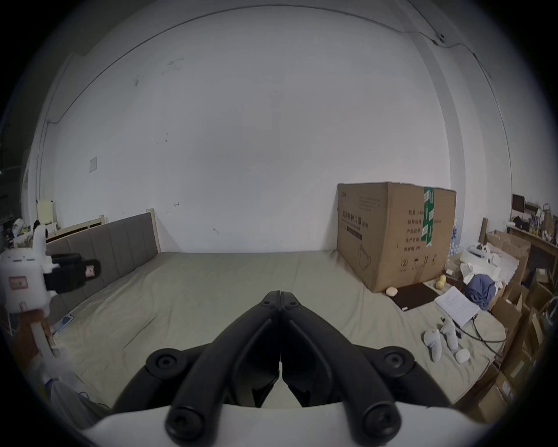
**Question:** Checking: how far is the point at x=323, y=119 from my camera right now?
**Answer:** 104.3 centimeters or so.

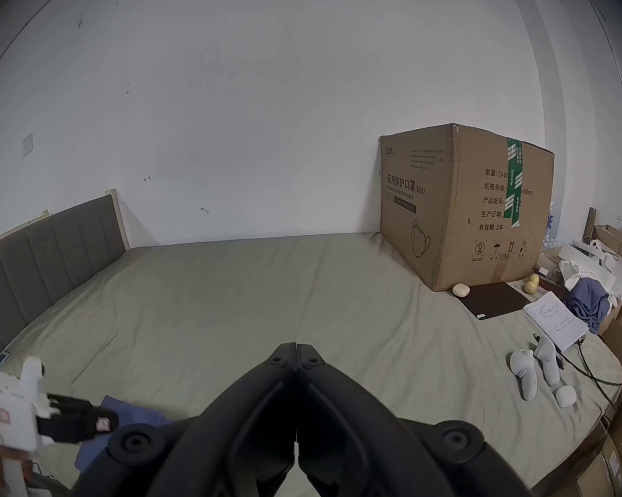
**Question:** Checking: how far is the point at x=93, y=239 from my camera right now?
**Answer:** 84.4 centimeters or so.

